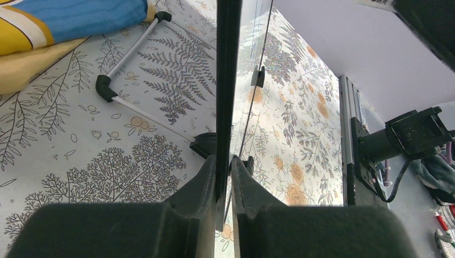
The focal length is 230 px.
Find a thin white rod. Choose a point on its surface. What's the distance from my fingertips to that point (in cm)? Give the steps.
Where the fingertips would meet: at (225, 160), depth ≈ 14.9 cm
Thin white rod: at (116, 99), depth ≈ 20.5 cm
Ahead = object depth − fingertip depth = 20.5 − 14.9 = 5.6 cm
Right of the fingertips ≈ -9.8 cm
Down from the fingertips ≈ -4.8 cm
Distance = √(ahead² + right² + down²) = √(5.6² + (-9.8)² + (-4.8)²) = 12.3 cm
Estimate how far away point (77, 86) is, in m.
0.191
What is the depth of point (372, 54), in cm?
66.9
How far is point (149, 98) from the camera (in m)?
0.231
